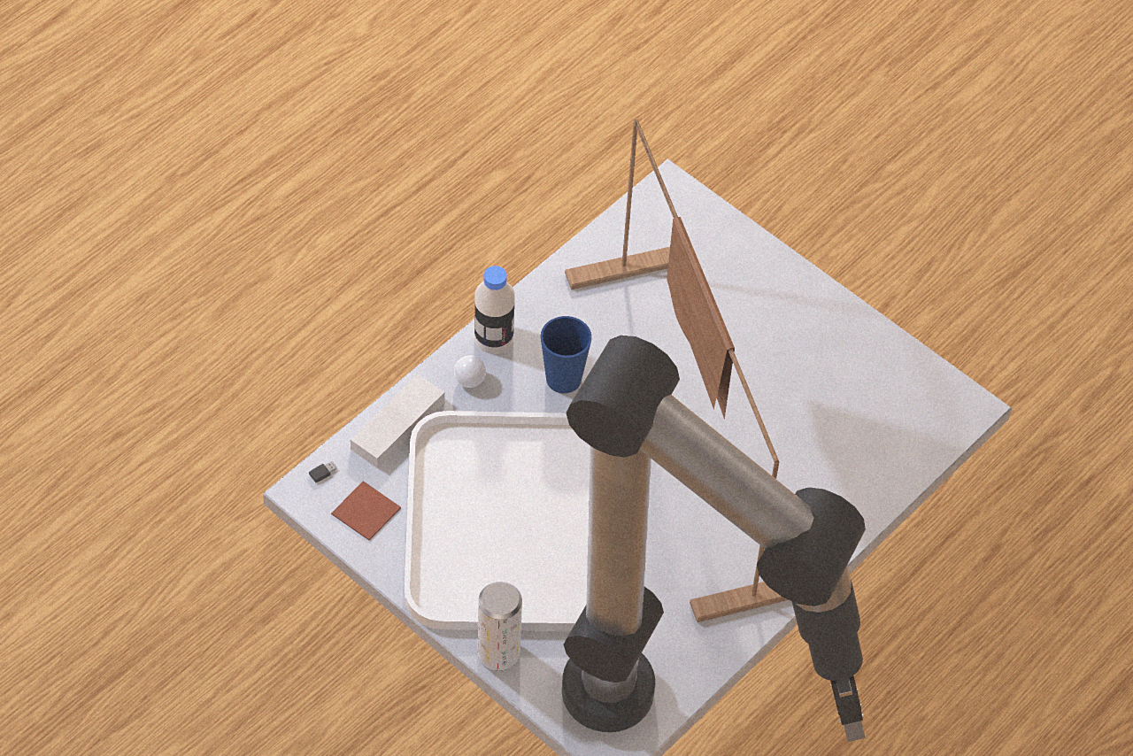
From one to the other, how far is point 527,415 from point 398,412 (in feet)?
0.553

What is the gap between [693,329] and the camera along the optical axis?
3.435 m

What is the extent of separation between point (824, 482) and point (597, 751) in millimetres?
498

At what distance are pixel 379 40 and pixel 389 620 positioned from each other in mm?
1204

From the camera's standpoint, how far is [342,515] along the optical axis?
11.573ft

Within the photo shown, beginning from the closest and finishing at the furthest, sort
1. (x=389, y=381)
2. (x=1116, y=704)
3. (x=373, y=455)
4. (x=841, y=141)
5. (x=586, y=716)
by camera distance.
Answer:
1. (x=586, y=716)
2. (x=373, y=455)
3. (x=1116, y=704)
4. (x=389, y=381)
5. (x=841, y=141)

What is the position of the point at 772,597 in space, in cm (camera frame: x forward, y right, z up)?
(346.8, 26.0, -27.7)

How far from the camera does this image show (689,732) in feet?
13.619

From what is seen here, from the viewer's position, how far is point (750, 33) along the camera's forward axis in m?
4.980

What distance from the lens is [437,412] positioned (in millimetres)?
3604

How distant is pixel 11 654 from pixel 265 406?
23.23 inches

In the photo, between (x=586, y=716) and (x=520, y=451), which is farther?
(x=520, y=451)

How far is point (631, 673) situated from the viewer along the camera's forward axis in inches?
130.30

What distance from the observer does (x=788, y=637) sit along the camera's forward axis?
4.252 meters

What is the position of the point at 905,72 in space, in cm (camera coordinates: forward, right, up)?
(493.8, 60.9, 55.0)

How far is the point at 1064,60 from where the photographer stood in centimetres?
496.7

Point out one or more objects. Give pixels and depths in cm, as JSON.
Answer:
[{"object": "bottle", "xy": [494, 312], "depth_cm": 361.0}, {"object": "block", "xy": [396, 420], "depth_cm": 359.0}]

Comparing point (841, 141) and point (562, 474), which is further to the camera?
point (841, 141)
